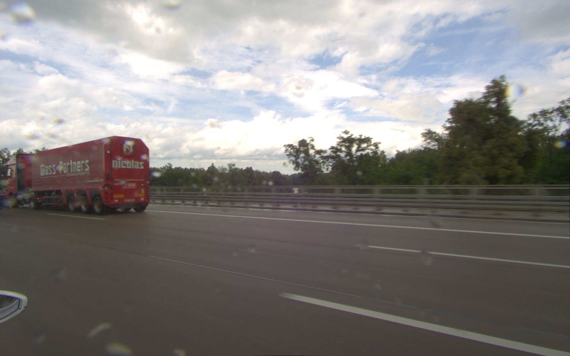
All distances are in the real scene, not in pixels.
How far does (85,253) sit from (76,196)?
1278cm

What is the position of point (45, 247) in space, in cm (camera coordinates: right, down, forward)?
(-579, 149, 704)

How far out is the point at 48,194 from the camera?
62.0 feet

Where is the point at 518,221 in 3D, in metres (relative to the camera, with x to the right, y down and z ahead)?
(9.55, 1.48, 11.92)

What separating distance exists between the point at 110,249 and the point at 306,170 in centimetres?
3632

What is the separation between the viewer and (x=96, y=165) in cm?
1538

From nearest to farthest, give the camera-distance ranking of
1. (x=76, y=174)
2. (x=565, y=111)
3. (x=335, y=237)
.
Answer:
(x=335, y=237) < (x=76, y=174) < (x=565, y=111)

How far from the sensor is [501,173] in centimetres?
2739

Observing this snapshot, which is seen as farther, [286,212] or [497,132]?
[497,132]

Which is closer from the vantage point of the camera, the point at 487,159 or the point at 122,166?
the point at 122,166

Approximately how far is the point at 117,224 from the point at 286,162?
36.2 metres

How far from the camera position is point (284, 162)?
46243 millimetres

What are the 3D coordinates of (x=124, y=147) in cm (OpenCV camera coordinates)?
(-814, -175, 1478)

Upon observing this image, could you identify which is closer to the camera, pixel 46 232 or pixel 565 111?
pixel 46 232

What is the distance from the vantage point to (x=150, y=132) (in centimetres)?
1594

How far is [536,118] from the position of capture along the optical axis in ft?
160

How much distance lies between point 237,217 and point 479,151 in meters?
33.0

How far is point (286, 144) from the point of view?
44219 millimetres

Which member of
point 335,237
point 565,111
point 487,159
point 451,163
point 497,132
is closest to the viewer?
point 335,237

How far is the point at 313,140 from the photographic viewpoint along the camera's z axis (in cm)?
4623

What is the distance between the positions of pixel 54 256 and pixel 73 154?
13232 mm

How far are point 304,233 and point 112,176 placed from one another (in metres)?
10.8

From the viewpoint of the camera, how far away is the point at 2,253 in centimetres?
634
